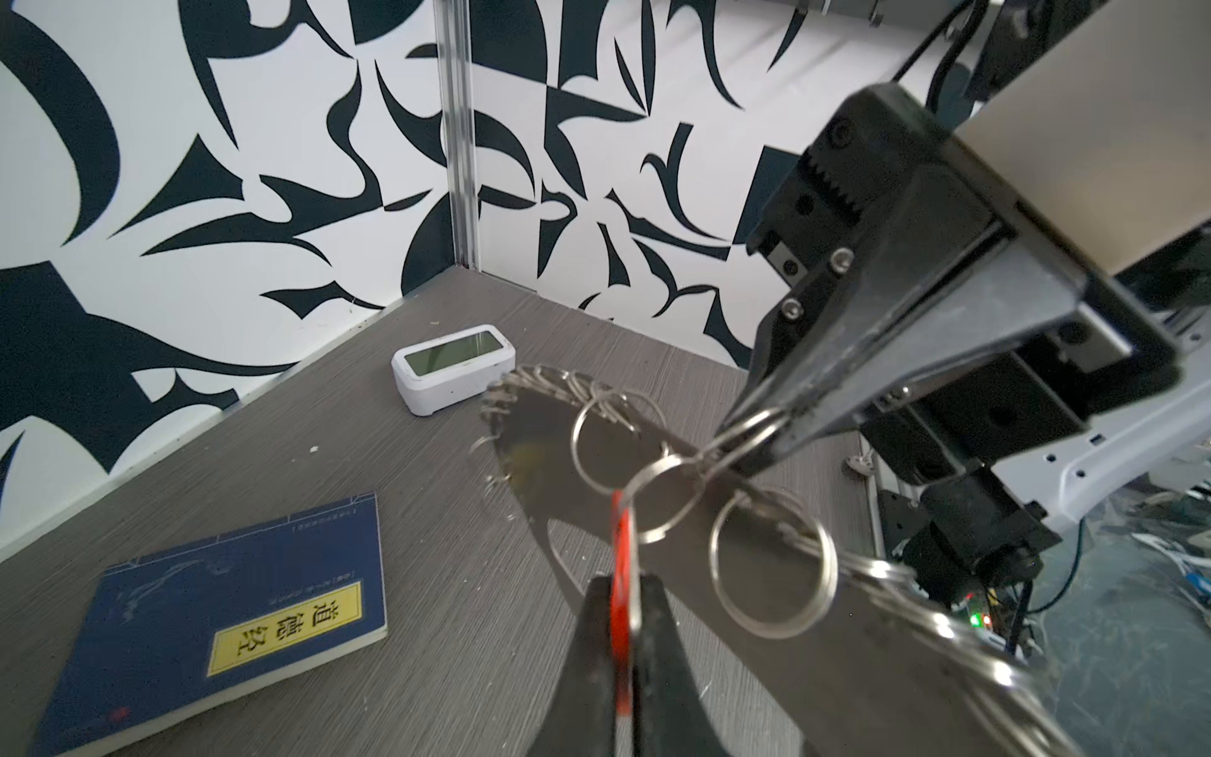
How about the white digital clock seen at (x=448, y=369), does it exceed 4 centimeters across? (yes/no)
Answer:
Yes
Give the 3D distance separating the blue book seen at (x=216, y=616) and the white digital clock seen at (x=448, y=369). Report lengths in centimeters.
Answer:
27.0 centimeters
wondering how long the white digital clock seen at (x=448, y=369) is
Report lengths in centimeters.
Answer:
13.9 centimeters
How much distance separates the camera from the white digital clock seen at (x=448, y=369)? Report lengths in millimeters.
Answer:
502 millimeters
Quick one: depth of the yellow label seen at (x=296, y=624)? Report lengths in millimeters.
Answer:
320 millimeters
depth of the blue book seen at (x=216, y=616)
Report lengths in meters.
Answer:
0.315 meters
